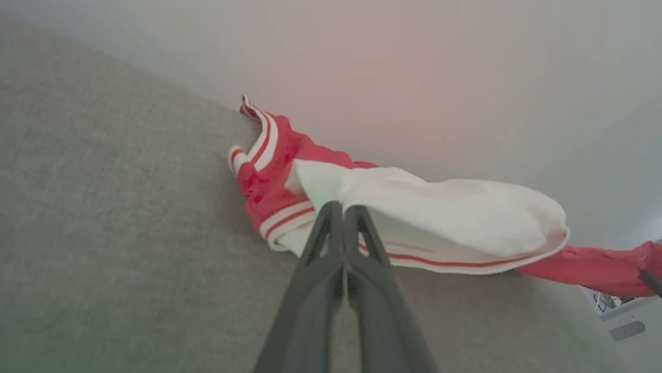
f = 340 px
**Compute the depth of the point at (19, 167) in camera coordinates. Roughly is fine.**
6 inches

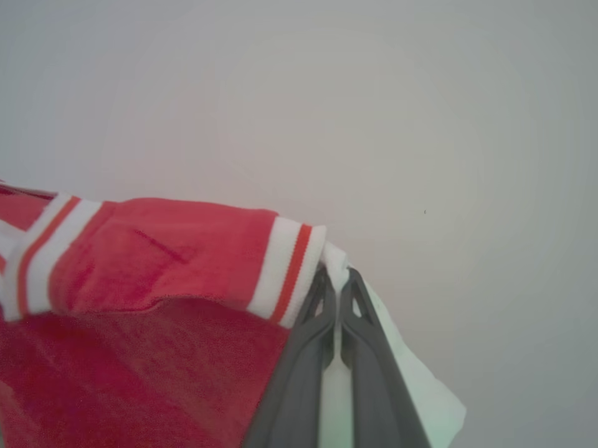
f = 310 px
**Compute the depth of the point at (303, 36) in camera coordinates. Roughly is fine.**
10 inches

